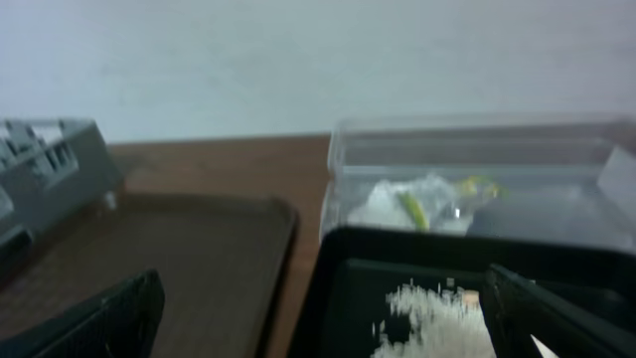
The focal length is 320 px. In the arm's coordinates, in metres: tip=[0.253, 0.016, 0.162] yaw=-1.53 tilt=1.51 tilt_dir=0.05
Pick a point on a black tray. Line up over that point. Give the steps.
Black tray: at (372, 260)
Where the gripper would land: below the picture
Error right in the picture ≈ 0.041 m
Error up in the picture ≈ 0.178 m
Picture right, in the arm's axes = (cos(yaw), sin(yaw)) = (cos(-1.53), sin(-1.53)) = (0.041, -0.999)
Picture up, in the arm's axes = (-sin(yaw), cos(yaw)) = (0.999, 0.041)
Move = error right × picture right + error up × picture up = 0.041 × (0.041, -0.999) + 0.178 × (0.999, 0.041) = (0.180, -0.034) m
Target = tip + move = (0.253, 0.016) + (0.180, -0.034) = (0.433, -0.018) m
Distance to move = √(0.180² + (-0.034)²) = 0.183 m
Already lined up (within 0.02 m)? 0.183 ≥ 0.02, so no
